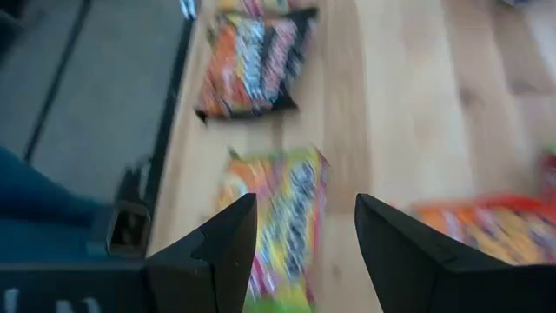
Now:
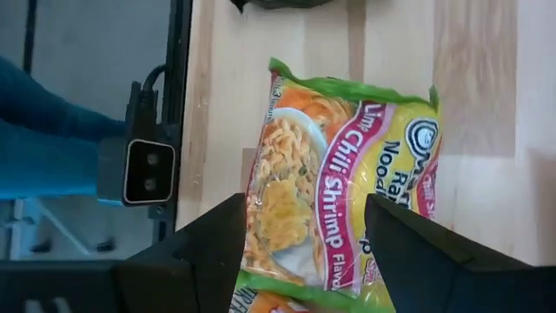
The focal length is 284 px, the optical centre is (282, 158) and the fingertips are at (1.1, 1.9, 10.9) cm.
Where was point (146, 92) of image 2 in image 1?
[133, 173]
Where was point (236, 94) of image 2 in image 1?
[198, 175]
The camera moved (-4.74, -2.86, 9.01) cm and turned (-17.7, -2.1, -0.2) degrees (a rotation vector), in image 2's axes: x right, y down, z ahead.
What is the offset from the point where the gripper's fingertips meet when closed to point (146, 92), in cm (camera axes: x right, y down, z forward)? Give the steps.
In image 1: (133, 173)
Lens distortion: small
Corrected for the turn = (133, 173) rotated by (17.7, 2.1, 0.2) degrees = (142, 84)
Shift in y = 84 - 92 = -8 px, too small to triangulate
Depth by eye ≈ 21.5 cm
Right of the camera ≈ -10.5 cm
Down from the camera ≈ -5.0 cm
Offset = (right, down, depth) - fingertips = (-10.5, -5.0, 21.5) - (1.1, 1.9, 10.9) = (-11.6, -6.9, 10.6) cm
Between the fingers? no
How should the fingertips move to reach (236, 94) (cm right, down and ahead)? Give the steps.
In image 1: (198, 175)
Lens distortion: small
Corrected for the turn = (198, 175) rotated by (17.7, 2.1, 0.2) degrees = (207, 86)
Shift in x = 207 - 236 = -29 px
Pixels from centre = 207 - 282 = -75 px
Depth = (focal length · move right - pixels from centre · move ahead) / shift = (284 · (-4.74) - (-75) · 9.01) / (-29) = (-1346.16 - (-675.75)) / (-29) = -670.41 / (-29) = 23.1 cm
Right of the camera = (x - centre x) · depth / focal length = (236 - 282) · 23.1 / 284 = -3.7 cm
Down from the camera = (y - centre y) · depth / focal length = (94 - 158) · 23.1 / 284 = -5.2 cm
Offset = (right, down, depth) - fingertips = (-3.7, -5.2, 23.1) - (1.1, 1.9, 10.9) = (-4.8, -7.1, 12.2) cm
Between the fingers? no
